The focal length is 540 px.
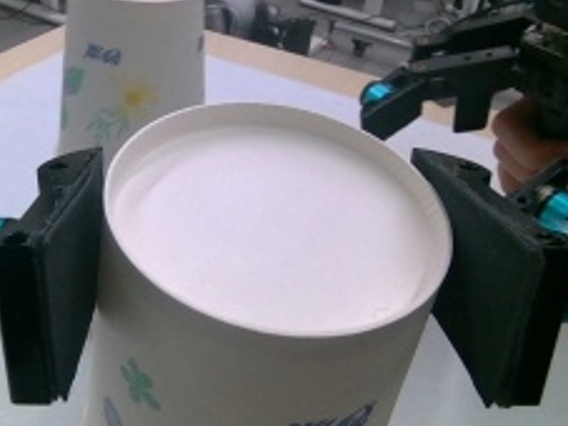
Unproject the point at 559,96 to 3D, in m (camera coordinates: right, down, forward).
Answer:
(0.123, -0.053, 0.262)

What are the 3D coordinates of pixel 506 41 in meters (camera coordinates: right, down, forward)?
(0.109, -0.086, 0.282)

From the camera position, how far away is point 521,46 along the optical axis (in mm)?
268

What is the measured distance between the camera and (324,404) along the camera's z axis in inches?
3.02

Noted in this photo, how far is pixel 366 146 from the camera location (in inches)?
4.16

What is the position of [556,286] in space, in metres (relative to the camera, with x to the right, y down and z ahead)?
(0.035, 0.009, 0.077)

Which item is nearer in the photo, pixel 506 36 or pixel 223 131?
pixel 223 131

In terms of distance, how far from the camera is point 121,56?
0.186 m

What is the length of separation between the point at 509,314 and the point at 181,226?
48mm

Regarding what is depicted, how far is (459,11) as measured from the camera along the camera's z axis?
9.841ft

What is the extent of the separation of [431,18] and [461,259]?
9.927ft

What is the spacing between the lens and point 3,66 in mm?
512

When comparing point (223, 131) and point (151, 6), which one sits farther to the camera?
point (151, 6)

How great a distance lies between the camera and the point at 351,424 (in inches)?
3.25

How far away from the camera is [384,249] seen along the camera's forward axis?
8.9cm

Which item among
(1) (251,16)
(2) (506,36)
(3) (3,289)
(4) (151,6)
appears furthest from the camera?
(1) (251,16)

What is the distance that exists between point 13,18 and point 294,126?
7.577 ft

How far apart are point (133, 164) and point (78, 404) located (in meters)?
0.199

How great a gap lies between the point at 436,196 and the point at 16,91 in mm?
474

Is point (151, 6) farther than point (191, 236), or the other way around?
point (151, 6)

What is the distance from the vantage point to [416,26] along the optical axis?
2704mm

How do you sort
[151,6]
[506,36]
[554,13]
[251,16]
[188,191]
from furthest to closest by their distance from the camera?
1. [251,16]
2. [506,36]
3. [554,13]
4. [151,6]
5. [188,191]

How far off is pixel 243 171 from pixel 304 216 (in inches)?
0.55
